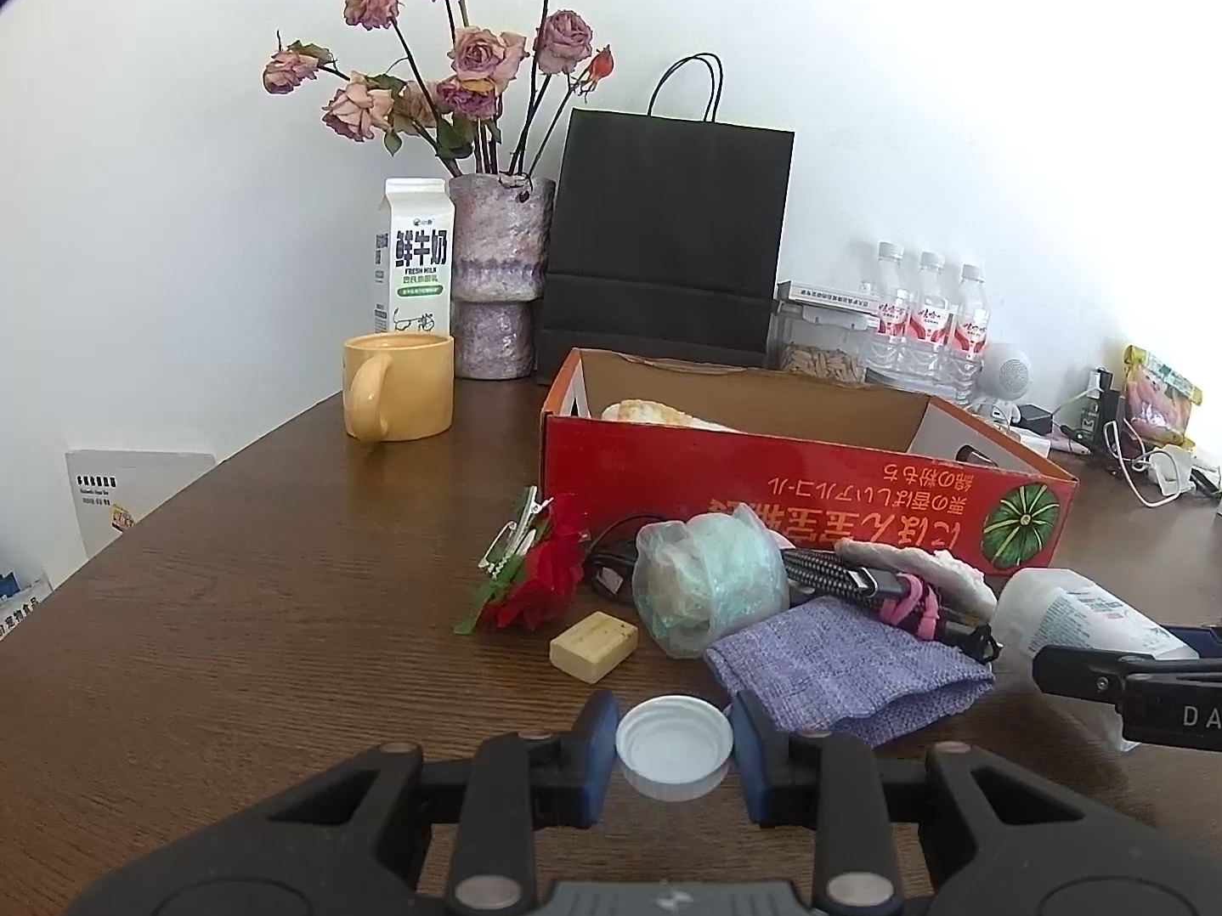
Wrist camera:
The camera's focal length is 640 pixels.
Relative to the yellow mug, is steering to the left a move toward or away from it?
toward

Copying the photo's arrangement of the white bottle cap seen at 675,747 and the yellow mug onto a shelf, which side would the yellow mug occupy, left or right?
left

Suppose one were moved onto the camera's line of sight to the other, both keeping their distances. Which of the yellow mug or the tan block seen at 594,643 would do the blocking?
the tan block

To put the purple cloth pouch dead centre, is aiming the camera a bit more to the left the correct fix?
no

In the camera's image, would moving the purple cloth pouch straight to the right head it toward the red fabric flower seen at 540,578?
no

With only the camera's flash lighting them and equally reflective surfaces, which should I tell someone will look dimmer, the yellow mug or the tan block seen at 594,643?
the yellow mug

